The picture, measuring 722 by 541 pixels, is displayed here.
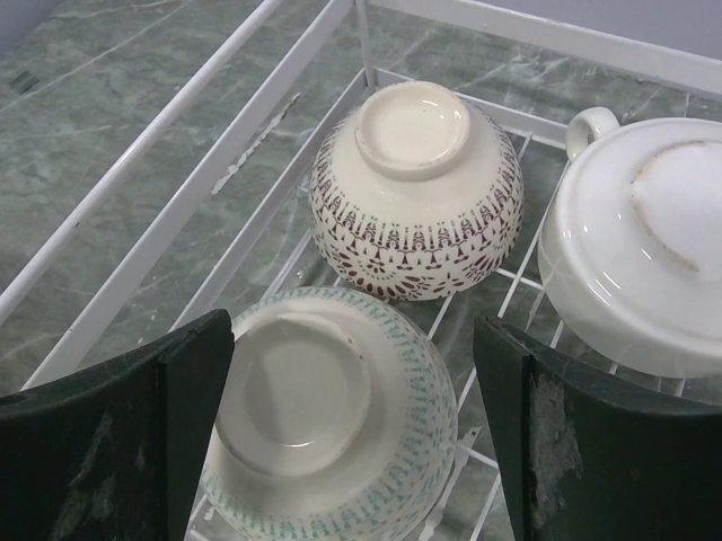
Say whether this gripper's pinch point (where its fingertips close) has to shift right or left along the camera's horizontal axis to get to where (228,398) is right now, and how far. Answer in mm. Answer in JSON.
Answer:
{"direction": "left", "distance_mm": 44}

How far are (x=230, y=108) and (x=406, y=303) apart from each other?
21.1 centimetres

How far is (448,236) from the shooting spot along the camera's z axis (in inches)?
7.45

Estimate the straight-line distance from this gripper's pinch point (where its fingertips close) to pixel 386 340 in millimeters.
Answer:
15

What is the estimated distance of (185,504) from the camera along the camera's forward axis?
11.1 centimetres

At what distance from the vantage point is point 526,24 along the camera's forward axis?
0.201m

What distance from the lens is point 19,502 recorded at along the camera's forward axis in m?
0.061

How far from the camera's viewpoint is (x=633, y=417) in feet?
0.200

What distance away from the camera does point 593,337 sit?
0.629ft

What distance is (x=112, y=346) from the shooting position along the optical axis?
0.272m

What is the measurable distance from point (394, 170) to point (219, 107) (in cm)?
22.6

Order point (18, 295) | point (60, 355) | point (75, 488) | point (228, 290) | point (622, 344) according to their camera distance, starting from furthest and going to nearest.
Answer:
point (228, 290)
point (622, 344)
point (60, 355)
point (18, 295)
point (75, 488)

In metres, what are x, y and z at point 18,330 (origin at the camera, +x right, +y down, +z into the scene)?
(-0.227, 0.041, 0.283)

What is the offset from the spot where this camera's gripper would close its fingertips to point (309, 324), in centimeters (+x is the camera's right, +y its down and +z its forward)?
(-1.8, 0.3, 0.4)

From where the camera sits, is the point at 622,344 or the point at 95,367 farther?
the point at 622,344

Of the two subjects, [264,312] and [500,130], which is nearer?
[264,312]

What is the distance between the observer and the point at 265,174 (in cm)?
31.4

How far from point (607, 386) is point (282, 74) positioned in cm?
18.6

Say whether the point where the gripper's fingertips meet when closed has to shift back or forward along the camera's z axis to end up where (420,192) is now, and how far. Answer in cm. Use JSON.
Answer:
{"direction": "forward", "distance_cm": 3.6}

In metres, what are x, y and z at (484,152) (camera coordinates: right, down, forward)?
(0.050, -0.050, 0.192)

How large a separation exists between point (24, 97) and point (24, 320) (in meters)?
0.212

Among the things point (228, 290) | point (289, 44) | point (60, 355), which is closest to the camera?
point (60, 355)

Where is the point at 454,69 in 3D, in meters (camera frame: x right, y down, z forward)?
(0.064, -0.151, 0.337)

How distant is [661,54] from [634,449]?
189 mm

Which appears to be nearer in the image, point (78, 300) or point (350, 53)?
point (78, 300)

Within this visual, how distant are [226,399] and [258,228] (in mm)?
115

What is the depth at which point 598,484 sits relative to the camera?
0.070 meters
